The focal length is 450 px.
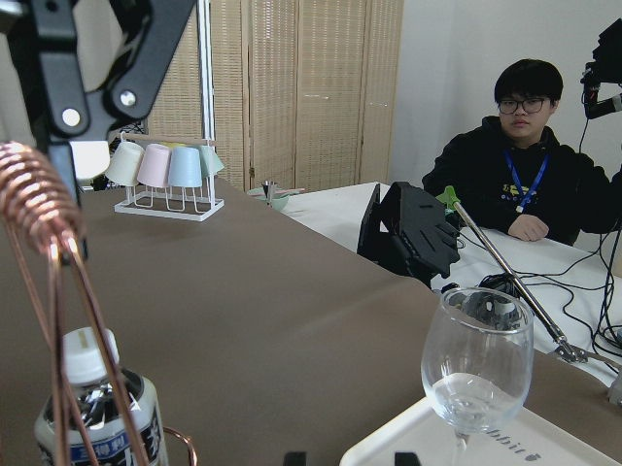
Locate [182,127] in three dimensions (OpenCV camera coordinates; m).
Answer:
(-0.518, -0.416, 1.794)

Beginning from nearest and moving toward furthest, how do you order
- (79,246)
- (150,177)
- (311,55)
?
1. (79,246)
2. (150,177)
3. (311,55)

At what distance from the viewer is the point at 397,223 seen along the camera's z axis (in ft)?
3.007

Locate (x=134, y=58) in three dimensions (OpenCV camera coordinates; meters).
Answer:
(-0.059, -0.058, 0.150)

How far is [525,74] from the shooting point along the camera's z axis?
1.416m

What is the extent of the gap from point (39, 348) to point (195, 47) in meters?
1.443

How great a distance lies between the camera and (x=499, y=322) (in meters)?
0.326

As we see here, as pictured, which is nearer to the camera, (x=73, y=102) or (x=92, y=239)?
(x=73, y=102)

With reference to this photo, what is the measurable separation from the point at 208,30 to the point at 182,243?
0.666m

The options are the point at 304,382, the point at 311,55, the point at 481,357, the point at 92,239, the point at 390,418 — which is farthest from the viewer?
the point at 311,55

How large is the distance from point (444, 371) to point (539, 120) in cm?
134.8

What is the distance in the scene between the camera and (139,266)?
803 mm

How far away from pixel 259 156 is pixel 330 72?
23.80 inches

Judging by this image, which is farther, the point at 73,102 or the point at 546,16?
the point at 546,16

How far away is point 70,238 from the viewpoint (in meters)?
0.116

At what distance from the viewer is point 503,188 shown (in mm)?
1509

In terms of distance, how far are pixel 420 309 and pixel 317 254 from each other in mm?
252

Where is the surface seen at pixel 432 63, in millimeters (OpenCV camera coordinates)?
(780, -1087, 2903)

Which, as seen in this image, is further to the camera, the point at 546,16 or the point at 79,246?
the point at 546,16

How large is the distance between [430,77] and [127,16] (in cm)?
305.2

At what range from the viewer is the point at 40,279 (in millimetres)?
744

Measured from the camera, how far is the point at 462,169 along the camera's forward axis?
4.941ft

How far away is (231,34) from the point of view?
1.707m
